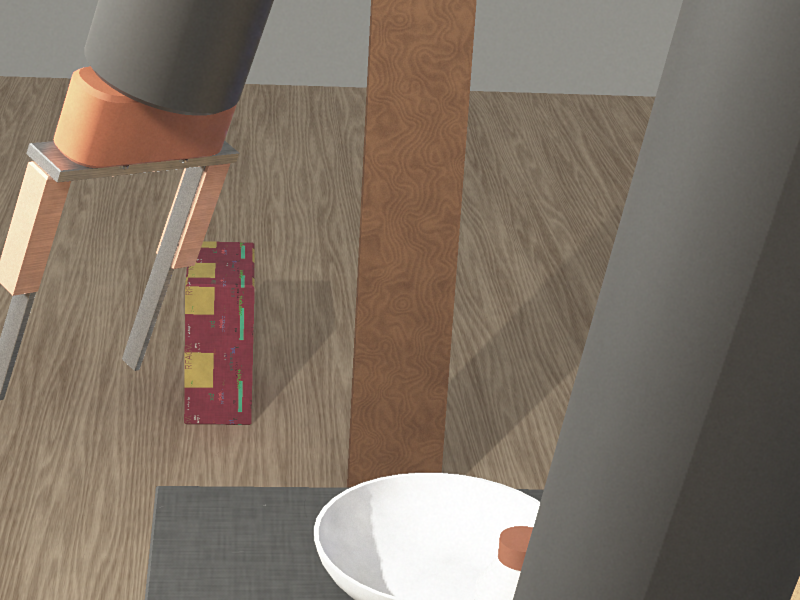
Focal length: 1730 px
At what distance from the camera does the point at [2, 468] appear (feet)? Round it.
10 feet
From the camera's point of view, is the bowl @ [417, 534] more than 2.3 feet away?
yep
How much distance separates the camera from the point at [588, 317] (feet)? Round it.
13 feet
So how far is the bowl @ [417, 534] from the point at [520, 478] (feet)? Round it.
7 feet
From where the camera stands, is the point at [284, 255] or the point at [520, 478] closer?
the point at [520, 478]
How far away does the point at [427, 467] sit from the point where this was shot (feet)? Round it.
10 feet
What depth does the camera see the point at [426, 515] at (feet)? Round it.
4 feet
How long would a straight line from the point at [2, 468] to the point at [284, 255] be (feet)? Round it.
4 feet
